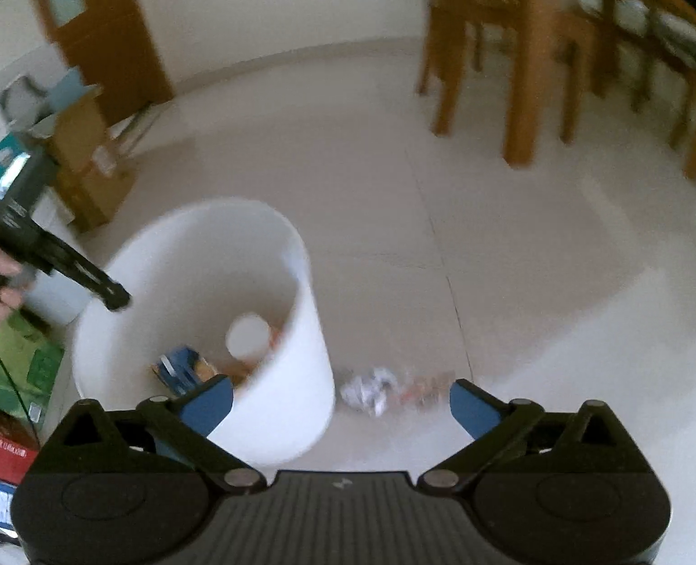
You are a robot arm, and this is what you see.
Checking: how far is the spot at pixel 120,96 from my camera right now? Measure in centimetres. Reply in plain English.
The camera is 125.7 cm from the spot at pixel 120,96.
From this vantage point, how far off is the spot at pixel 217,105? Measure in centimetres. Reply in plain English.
Roughly 130.8 cm from the viewpoint.
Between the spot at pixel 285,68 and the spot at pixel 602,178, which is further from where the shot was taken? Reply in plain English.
The spot at pixel 285,68 is the farther one.
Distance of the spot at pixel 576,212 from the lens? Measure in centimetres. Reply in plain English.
That's 64.8 cm.
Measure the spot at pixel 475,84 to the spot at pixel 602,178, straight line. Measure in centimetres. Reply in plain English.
roughly 70.1 cm
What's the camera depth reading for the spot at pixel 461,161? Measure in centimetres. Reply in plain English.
It's roughly 79.1 cm from the lens.
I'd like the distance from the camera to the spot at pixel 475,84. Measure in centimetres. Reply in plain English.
Roughly 113.9 cm.
